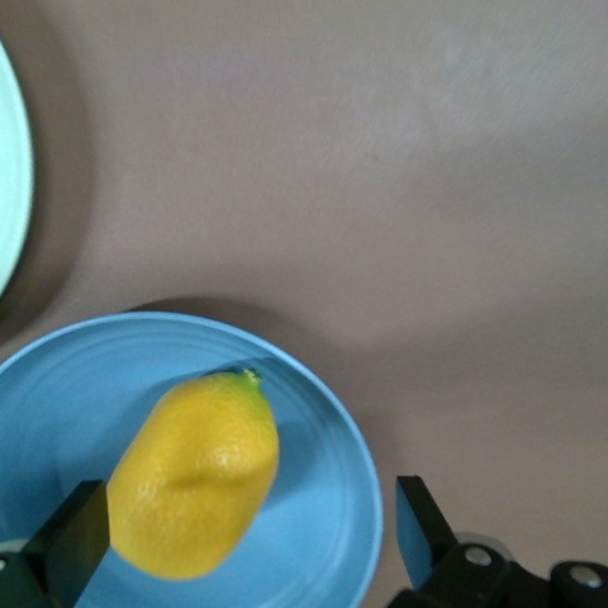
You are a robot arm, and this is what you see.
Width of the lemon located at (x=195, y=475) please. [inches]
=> Approximately 2.2 inches.
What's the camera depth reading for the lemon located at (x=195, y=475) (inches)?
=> Depth: 7.0 inches.
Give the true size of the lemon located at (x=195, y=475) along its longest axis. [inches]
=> 3.3 inches or so.
